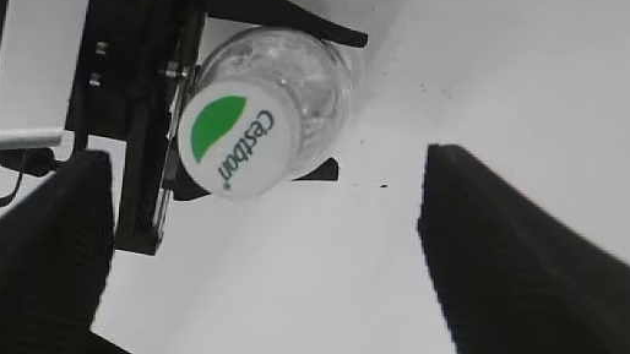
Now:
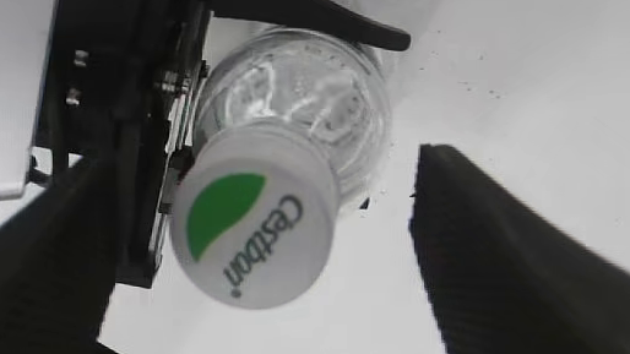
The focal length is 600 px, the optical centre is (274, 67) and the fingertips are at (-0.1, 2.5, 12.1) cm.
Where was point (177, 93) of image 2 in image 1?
[177, 79]
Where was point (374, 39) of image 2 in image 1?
[338, 37]
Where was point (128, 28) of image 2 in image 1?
[139, 26]
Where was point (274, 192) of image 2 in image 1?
[253, 109]
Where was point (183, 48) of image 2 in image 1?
[182, 47]
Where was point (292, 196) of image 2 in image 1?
[266, 111]
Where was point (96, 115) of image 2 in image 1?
[112, 98]
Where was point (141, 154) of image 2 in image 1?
[148, 133]
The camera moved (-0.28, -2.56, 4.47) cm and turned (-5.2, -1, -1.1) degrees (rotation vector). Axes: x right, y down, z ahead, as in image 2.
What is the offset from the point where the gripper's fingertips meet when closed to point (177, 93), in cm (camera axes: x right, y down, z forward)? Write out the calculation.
Same point in image 1: (177, 79)
Lens distortion: small
Corrected for the turn = (177, 79) rotated by (5.2, 1, 1.1) degrees = (188, 23)
Shift in y = 23 − 93 = -70 px
Pixels from centre = 23 − 67 = -44 px
Depth = (focal length × move down − pixels from centre × move ahead) ÷ shift = (600 × (-2.56) − (-44) × 4.47) ÷ (-70) = (-1536 − (-196.68)) ÷ (-70) = -1339.32 ÷ (-70) = 19.1 cm
Right of the camera = (x − centre x) × depth ÷ focal length = (177 − 274) × 19.1 ÷ 600 = -3.1 cm
Down from the camera = (y − centre y) × depth ÷ focal length = (93 − 67) × 19.1 ÷ 600 = 0.8 cm
Offset = (right, down, depth) − fingertips = (-3.1, 0.8, 19.1) − (-0.1, 2.5, 12.1) = (-3.0, -1.7, 7.0) cm
Would closing now pinch that exact spot? no
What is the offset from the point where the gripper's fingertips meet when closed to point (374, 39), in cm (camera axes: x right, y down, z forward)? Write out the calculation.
Same point in image 1: (338, 37)
Lens distortion: small
Corrected for the turn = (338, 37) rotated by (5.2, 1, 1.1) degrees = (350, -17)
Shift in y = -17 − 39 = -56 px
Pixels from centre = -17 − 67 = -84 px
Depth = (focal length × move down − pixels from centre × move ahead) ÷ shift = (600 × (-2.56) − (-84) × 4.47) ÷ (-56) = (-1536 − (-375.48)) ÷ (-56) = -1160.52 ÷ (-56) = 20.7 cm
Right of the camera = (x − centre x) × depth ÷ focal length = (374 − 274) × 20.7 ÷ 600 = 3.5 cm
Down from the camera = (y − centre y) × depth ÷ focal length = (39 − 67) × 20.7 ÷ 600 = -1.0 cm
Offset = (right, down, depth) − fingertips = (3.5, -1.0, 20.7) − (-0.1, 2.5, 12.1) = (3.6, -3.5, 8.6) cm
Would closing now pinch that exact spot? no
